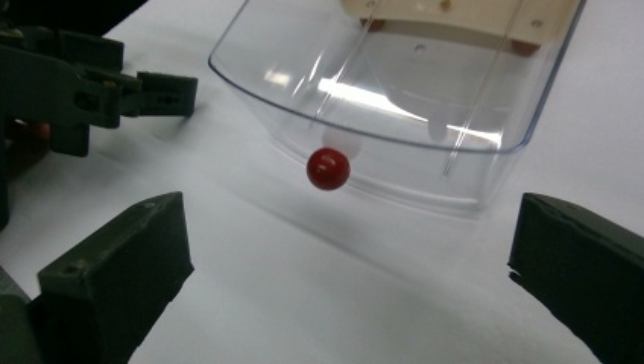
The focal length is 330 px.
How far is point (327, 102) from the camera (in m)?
0.20
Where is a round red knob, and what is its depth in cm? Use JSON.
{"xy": [327, 167], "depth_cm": 12.8}
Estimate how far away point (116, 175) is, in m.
0.20
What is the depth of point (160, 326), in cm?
14.6
